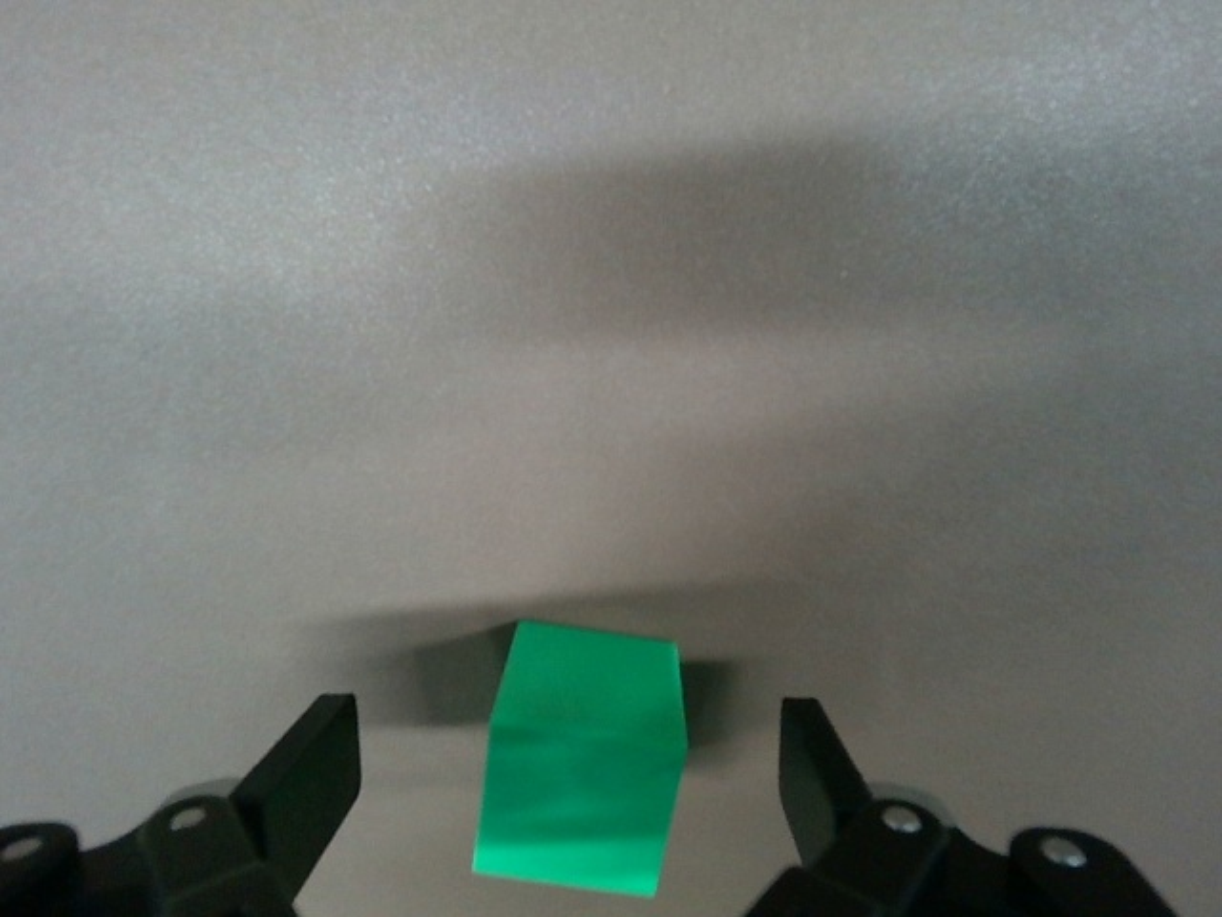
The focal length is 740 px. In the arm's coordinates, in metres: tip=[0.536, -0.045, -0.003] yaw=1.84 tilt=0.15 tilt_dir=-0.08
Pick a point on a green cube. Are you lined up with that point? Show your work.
Green cube: at (583, 780)
Where the gripper would land: (570, 746)
Error right in the image ≈ 0.006 m
Error up in the image ≈ 0.016 m (measured parallel to the ground, though from here the point appears below the landing spot)
Image right, in the arm's axes = (cos(yaw), sin(yaw)) = (cos(1.84), sin(1.84)) = (-0.266, 0.964)
Image up, in the arm's axes = (-sin(yaw), cos(yaw)) = (-0.964, -0.266)
Move = error right × image right + error up × image up = 0.006 × (-0.266, 0.964) + 0.016 × (-0.964, -0.266) = (-0.017, 0.002) m
Target = tip + move = (0.536, -0.045) + (-0.017, 0.002) = (0.519, -0.043) m
Distance to move = √((-0.017)² + 0.002²) = 0.017 m
Lined up (within 0.02 m)? 0.017 < 0.02, so yes
